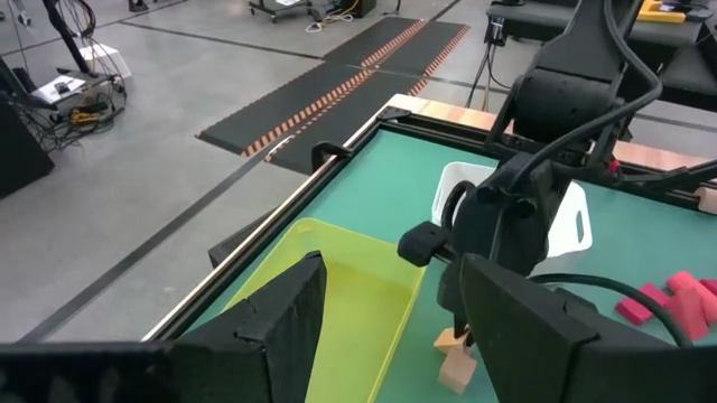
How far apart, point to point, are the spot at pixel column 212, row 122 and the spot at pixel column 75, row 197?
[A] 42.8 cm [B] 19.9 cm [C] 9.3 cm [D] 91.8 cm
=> [D] 91.8 cm
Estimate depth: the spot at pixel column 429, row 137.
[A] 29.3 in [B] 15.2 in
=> [A] 29.3 in
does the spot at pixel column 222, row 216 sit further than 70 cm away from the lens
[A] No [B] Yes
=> [B] Yes
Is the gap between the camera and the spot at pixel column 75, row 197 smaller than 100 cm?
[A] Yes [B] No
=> [B] No
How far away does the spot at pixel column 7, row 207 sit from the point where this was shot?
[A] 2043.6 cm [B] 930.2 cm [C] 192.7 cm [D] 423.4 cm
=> [C] 192.7 cm
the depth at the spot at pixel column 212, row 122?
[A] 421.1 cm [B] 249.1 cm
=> [B] 249.1 cm
